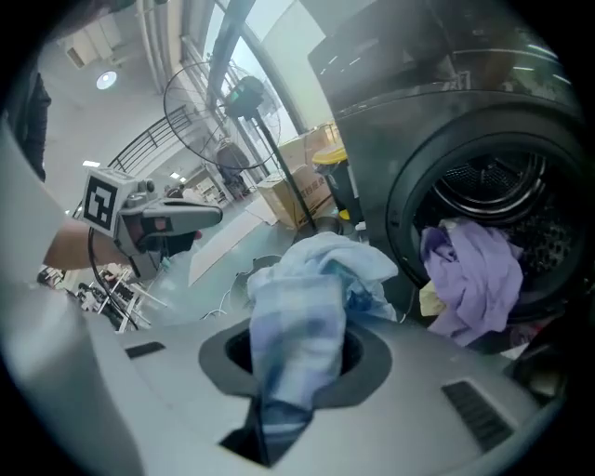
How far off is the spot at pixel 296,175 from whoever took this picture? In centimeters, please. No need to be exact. 109 cm.
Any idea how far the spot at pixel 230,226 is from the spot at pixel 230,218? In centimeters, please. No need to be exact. 57 cm.
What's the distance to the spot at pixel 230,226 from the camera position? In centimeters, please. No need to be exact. 243 cm.
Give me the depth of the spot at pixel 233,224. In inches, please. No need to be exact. 94 in.
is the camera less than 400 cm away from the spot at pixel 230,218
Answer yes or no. Yes.
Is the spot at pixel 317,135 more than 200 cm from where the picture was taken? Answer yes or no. No.
